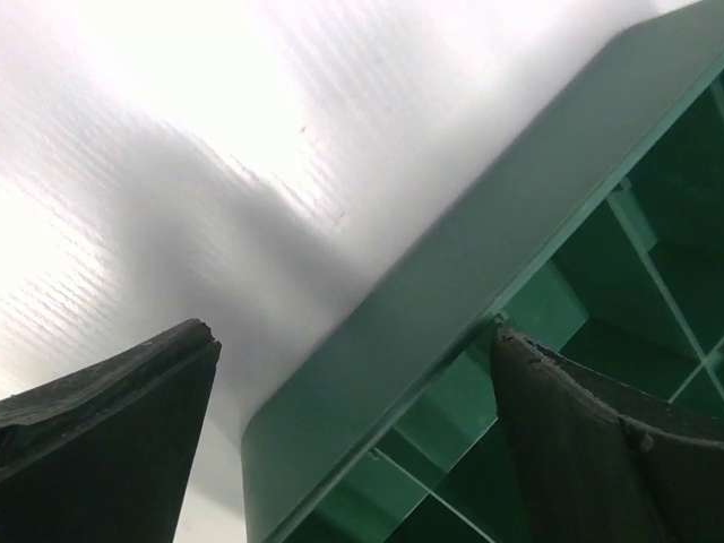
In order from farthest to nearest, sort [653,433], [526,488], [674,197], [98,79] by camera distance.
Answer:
1. [674,197]
2. [98,79]
3. [526,488]
4. [653,433]

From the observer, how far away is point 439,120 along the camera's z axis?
21.3 centimetres

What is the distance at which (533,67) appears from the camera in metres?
0.224

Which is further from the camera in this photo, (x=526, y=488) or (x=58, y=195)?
(x=58, y=195)

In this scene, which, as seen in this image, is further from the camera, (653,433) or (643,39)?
(643,39)

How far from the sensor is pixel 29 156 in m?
0.165

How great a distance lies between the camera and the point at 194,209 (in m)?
0.187

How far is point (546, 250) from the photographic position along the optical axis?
0.142 meters

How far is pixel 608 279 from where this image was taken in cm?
21.7

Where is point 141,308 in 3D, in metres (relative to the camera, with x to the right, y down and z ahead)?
(-0.084, 0.014, 0.188)

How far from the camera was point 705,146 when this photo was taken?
19.6cm

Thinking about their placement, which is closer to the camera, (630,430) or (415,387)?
(630,430)

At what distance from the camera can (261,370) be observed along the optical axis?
0.692 ft

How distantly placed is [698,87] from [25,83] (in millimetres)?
212

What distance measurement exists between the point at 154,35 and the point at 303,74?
0.053 meters

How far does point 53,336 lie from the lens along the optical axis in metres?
0.180

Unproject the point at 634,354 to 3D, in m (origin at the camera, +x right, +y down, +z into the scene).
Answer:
(0.127, 0.039, 0.226)

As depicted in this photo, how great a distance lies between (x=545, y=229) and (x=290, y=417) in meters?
0.112

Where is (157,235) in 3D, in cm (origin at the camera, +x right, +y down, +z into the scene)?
(-7.7, -1.3, 18.5)

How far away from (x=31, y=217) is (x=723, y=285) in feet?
0.925

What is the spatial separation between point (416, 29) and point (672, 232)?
0.524ft

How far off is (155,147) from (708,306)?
240 millimetres

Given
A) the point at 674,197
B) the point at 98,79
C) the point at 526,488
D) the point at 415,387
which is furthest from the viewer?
the point at 674,197
